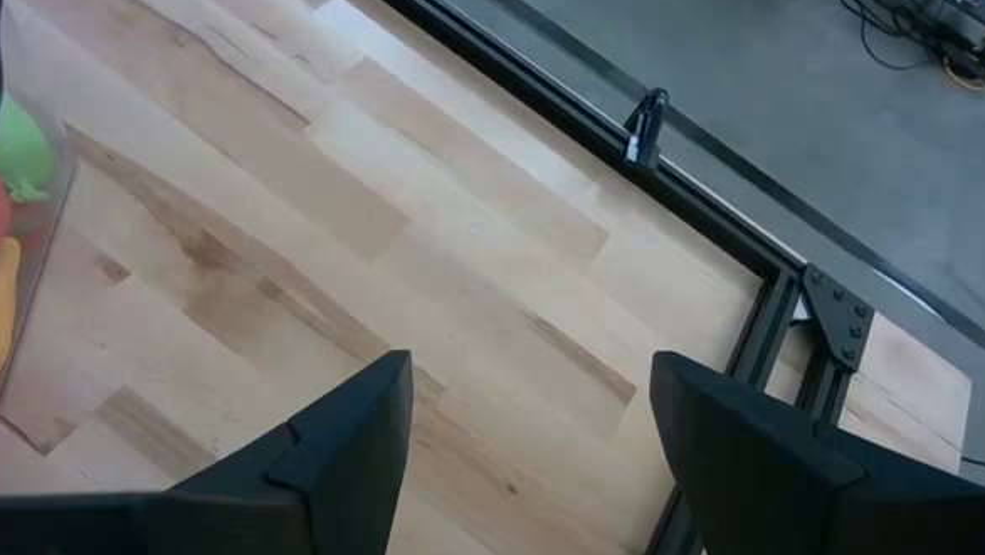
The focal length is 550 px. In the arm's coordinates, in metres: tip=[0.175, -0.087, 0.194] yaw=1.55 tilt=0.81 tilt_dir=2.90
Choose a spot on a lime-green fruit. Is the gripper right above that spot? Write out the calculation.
Lime-green fruit: pixel (17, 150)
Where the gripper would land: (427, 467)
Gap right in the picture ≈ -0.233 m
Gap up in the picture ≈ 0.154 m
Picture right, in the arm's axes = (cos(yaw), sin(yaw)) = (cos(1.55), sin(1.55)) = (0.021, 1.000)
Picture up, in the arm's axes = (-sin(yaw), cos(yaw)) = (-1.000, 0.021)
Move = gap right × picture right + gap up × picture up = -0.233 × (0.021, 1.000) + 0.154 × (-1.000, 0.021) = (-0.159, -0.230) m
Target = tip + move = (0.175, -0.087) + (-0.159, -0.230) = (0.016, -0.317) m
Distance to move = √((-0.159)² + (-0.230)²) = 0.280 m
Lined up (within 0.02 m)? 0.280 ≥ 0.02, so no
